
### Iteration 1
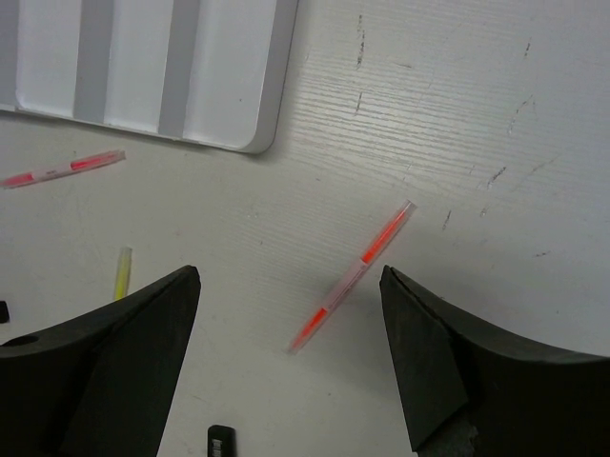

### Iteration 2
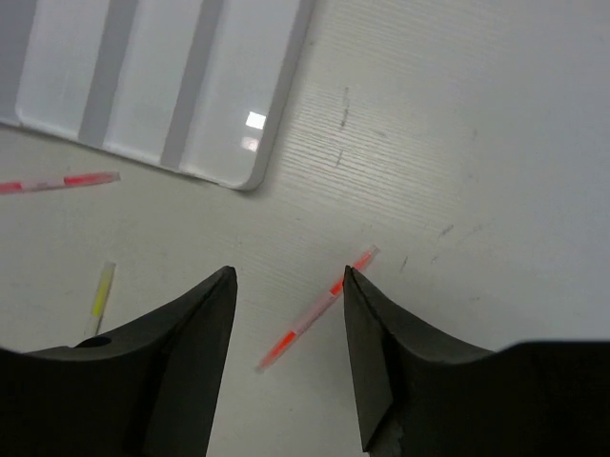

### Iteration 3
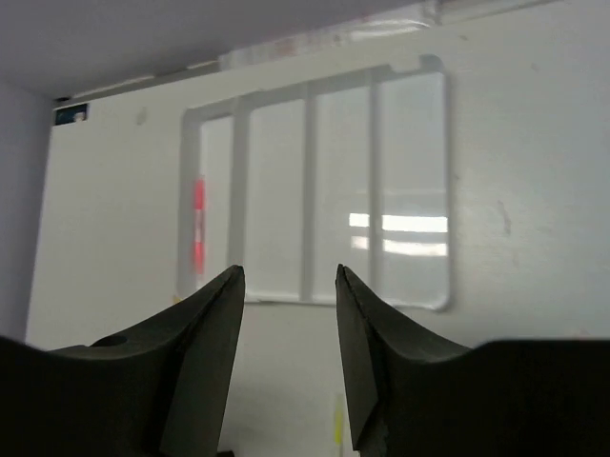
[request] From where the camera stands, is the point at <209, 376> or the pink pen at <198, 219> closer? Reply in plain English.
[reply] The point at <209, 376> is closer.
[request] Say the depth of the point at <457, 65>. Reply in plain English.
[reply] 0.405 meters or so.
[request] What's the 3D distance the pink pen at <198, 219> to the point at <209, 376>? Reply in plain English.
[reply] I'd say 0.468 meters.
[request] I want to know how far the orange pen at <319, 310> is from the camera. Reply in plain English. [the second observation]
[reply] It's roughly 0.326 meters from the lens.
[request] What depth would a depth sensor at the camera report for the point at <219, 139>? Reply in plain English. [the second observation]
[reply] Maybe 0.330 meters.
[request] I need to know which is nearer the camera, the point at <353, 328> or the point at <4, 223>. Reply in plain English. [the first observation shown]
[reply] That's the point at <353, 328>.
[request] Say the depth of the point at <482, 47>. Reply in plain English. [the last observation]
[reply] Roughly 0.395 meters from the viewpoint.
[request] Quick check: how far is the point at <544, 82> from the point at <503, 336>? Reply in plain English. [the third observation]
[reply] It comes to 0.253 meters.
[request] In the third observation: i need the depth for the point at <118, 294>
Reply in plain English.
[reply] 0.610 meters or so.
